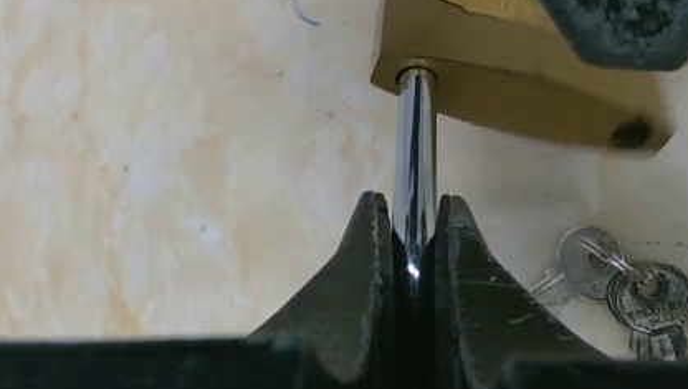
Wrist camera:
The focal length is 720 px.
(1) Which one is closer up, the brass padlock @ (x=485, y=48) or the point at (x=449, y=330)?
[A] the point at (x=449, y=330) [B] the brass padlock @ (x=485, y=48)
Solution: A
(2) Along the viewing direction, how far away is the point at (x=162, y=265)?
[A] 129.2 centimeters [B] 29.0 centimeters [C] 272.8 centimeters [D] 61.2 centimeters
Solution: B
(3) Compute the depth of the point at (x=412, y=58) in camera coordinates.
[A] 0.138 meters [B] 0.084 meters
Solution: A
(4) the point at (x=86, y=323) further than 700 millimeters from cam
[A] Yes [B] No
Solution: B
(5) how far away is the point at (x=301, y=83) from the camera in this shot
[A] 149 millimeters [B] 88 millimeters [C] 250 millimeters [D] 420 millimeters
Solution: C
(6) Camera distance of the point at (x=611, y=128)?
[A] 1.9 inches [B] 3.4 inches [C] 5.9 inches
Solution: C
